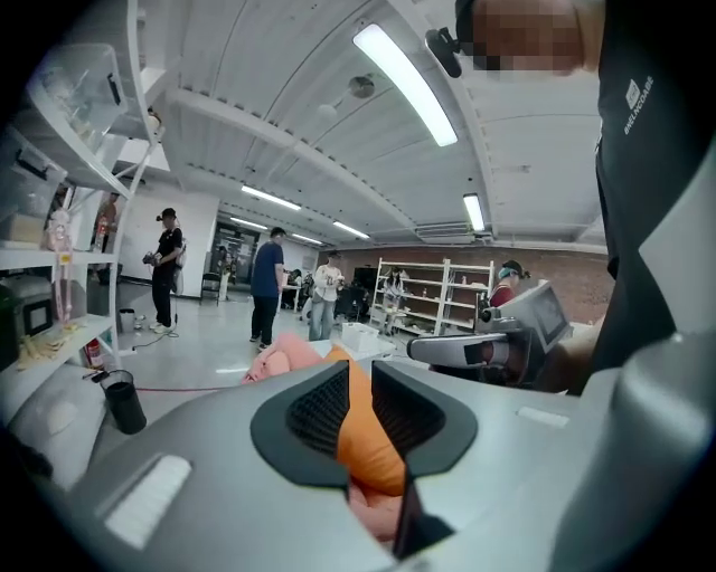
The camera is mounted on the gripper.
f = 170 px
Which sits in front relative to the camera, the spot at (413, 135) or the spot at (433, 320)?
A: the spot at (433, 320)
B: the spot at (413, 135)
B
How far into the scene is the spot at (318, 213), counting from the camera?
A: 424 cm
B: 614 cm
A
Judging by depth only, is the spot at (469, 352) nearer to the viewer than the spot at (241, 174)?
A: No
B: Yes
B
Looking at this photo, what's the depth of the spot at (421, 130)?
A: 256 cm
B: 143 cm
B
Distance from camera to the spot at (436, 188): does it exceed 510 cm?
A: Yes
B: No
B
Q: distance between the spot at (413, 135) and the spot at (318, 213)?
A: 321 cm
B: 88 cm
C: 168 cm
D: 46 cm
A
